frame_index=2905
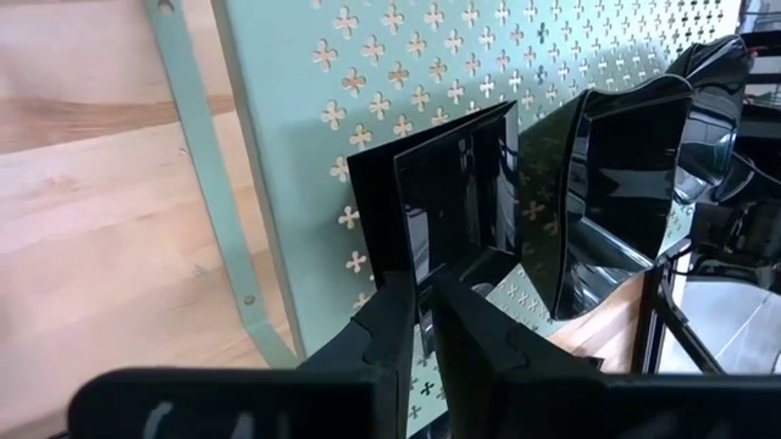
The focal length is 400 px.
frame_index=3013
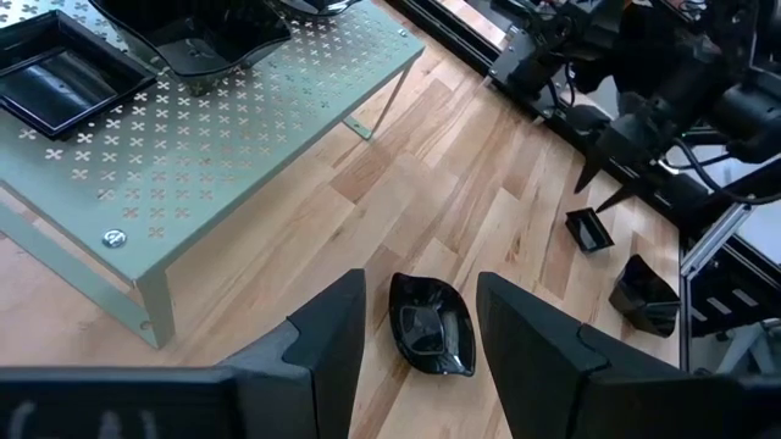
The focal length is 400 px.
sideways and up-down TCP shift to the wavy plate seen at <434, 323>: 3 centimeters right; 16 centimeters down
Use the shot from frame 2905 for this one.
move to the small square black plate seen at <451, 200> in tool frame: 1 centimeter right; 2 centimeters up; 3 centimeters forward
